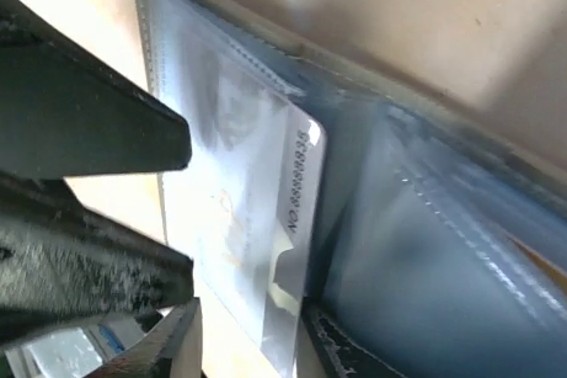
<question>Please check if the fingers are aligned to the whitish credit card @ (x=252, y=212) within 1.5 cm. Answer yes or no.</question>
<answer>No.</answer>
